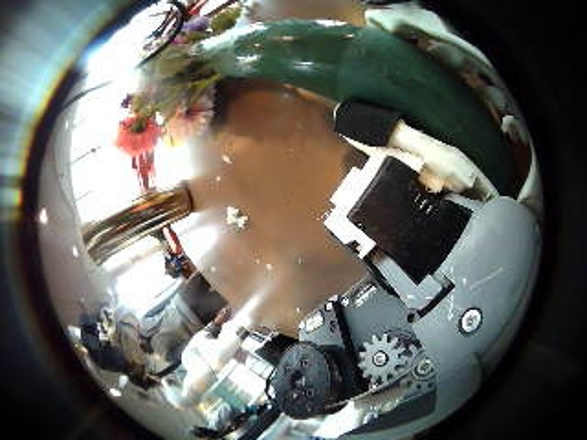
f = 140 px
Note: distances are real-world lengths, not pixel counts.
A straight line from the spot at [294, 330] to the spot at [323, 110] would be 44.4 centimetres long.
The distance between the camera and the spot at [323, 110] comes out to 10.2 centimetres.
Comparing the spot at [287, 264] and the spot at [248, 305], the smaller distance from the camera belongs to the spot at [287, 264].
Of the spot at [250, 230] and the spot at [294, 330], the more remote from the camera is the spot at [294, 330].
